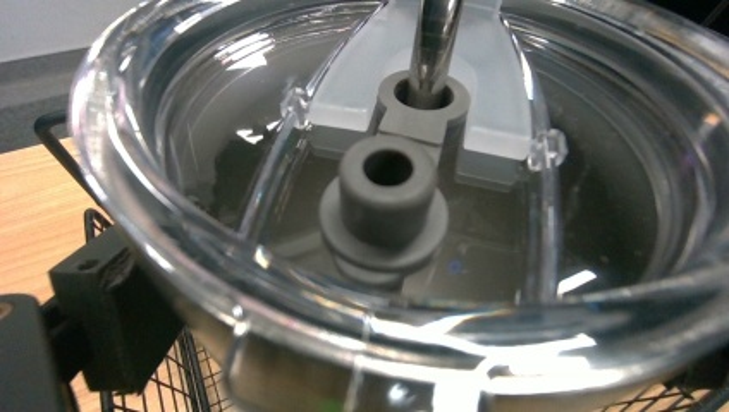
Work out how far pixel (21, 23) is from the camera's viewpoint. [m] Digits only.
1.22
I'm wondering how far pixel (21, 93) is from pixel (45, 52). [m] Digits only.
0.17
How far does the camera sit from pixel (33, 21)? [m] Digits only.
1.22
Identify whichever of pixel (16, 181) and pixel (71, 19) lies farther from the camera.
pixel (71, 19)
